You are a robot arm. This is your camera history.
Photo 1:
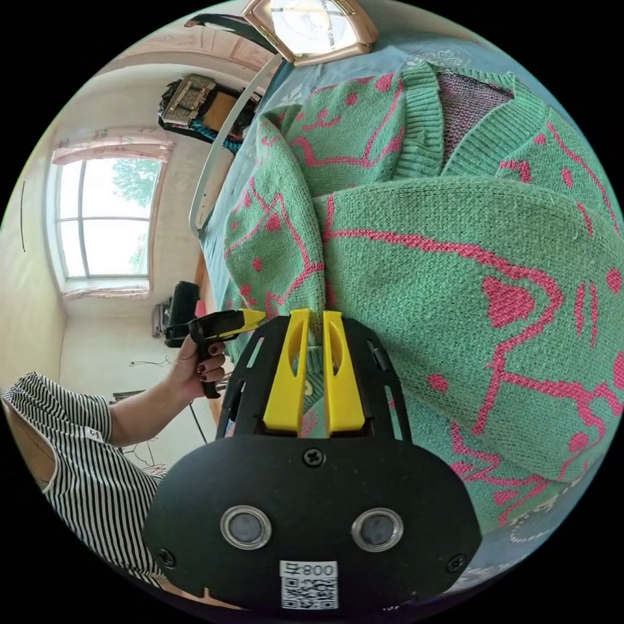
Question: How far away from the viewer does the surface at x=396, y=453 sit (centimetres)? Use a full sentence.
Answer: The surface at x=396, y=453 appears at a camera distance of 4.4 cm.

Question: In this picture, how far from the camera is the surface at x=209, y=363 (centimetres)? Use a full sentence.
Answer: The picture puts the surface at x=209, y=363 at a depth of 20.9 cm.

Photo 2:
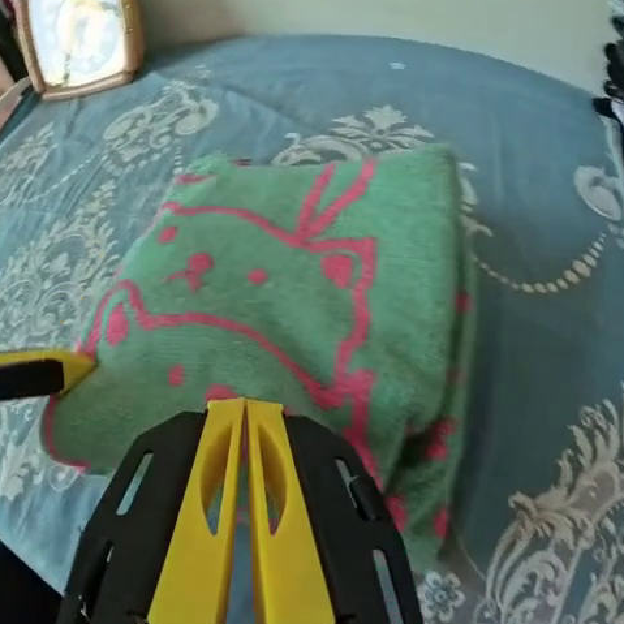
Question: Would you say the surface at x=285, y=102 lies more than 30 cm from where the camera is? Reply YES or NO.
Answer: YES

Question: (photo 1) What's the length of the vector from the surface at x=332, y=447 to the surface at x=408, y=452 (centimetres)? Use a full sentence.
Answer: The straight-line distance between the surface at x=332, y=447 and the surface at x=408, y=452 is 2.5 cm.

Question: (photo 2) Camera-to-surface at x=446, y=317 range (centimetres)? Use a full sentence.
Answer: The surface at x=446, y=317 has a depth from the camera of 25.5 cm.

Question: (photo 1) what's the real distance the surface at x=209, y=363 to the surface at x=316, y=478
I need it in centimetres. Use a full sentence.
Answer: The surface at x=209, y=363 and the surface at x=316, y=478 sit about 21.9 cm from each other.

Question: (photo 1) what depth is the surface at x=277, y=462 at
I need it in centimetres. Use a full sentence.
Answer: In camera coordinates, the surface at x=277, y=462 has a depth of 4.2 cm.

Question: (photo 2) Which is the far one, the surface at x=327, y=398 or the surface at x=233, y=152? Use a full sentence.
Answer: Of the surface at x=327, y=398 and the surface at x=233, y=152, the more remote from the camera is the surface at x=233, y=152.

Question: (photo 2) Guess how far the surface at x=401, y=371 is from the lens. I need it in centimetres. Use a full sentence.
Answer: As far as I can tell, the surface at x=401, y=371 is 24.1 cm from the camera.

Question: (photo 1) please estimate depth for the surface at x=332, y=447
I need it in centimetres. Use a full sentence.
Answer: Looking through the camera, the surface at x=332, y=447 is about 4.7 cm away.

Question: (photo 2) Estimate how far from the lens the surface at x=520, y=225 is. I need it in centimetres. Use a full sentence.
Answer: The distance between the lens and the surface at x=520, y=225 is 43.9 cm.

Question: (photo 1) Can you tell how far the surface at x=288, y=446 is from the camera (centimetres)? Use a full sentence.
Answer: Looking through the camera, the surface at x=288, y=446 is about 4.7 cm away.

